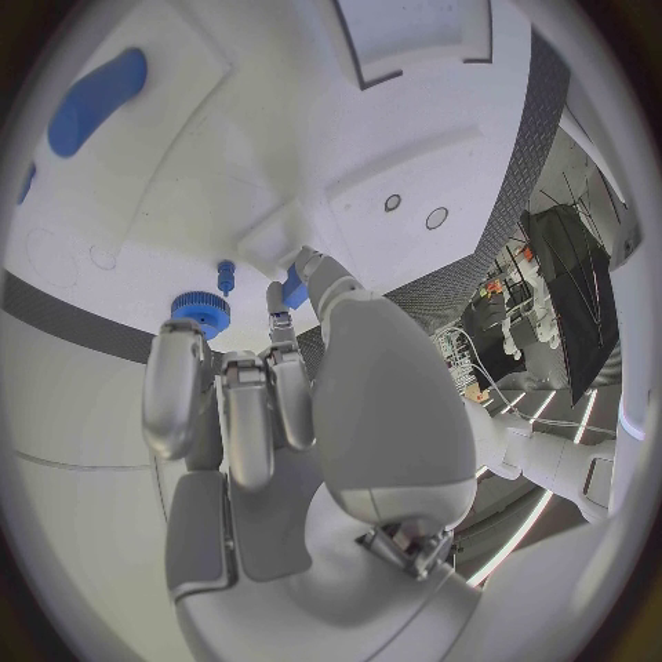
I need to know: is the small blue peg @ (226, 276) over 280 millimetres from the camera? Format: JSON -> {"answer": false}
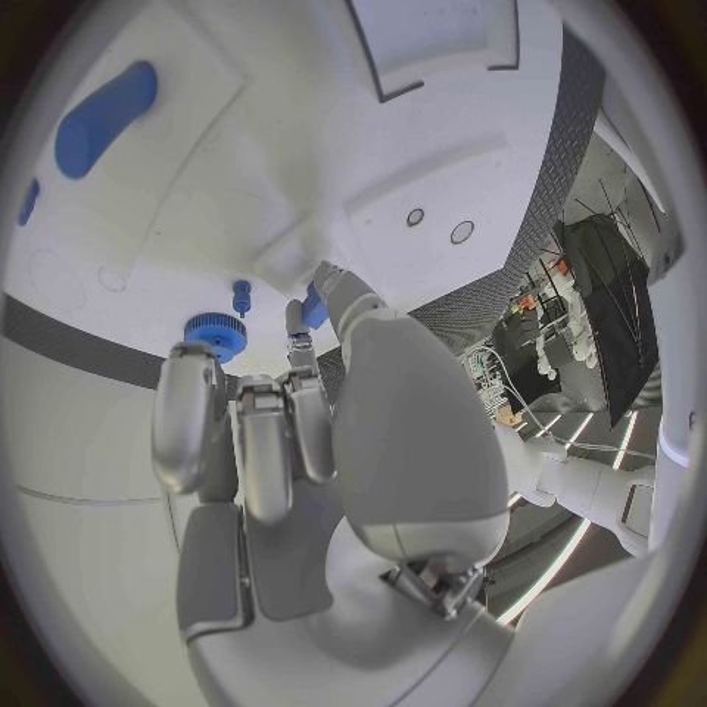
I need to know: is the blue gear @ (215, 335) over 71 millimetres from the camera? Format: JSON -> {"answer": true}
